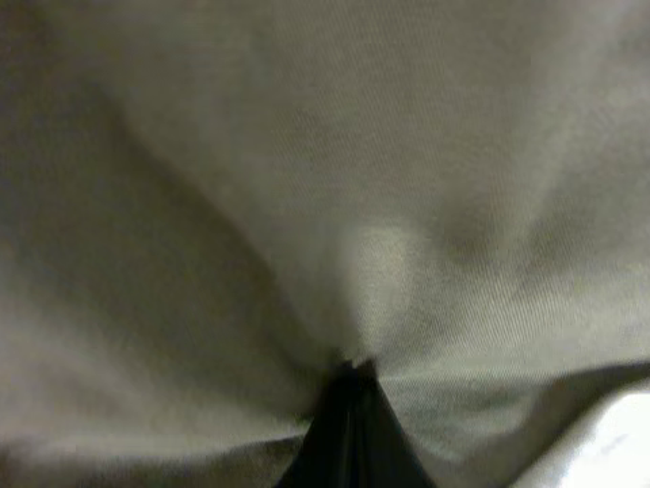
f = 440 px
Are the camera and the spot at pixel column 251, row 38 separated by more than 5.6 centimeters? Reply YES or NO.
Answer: YES
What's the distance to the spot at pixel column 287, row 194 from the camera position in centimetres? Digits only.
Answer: 8.8
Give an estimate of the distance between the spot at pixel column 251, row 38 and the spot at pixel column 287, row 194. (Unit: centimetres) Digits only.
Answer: 2.9
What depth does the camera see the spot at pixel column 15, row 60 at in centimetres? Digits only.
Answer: 7.9
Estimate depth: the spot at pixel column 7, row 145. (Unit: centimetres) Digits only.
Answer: 8.4
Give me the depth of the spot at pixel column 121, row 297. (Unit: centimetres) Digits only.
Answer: 9.3
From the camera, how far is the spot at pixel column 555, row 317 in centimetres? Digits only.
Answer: 9.4
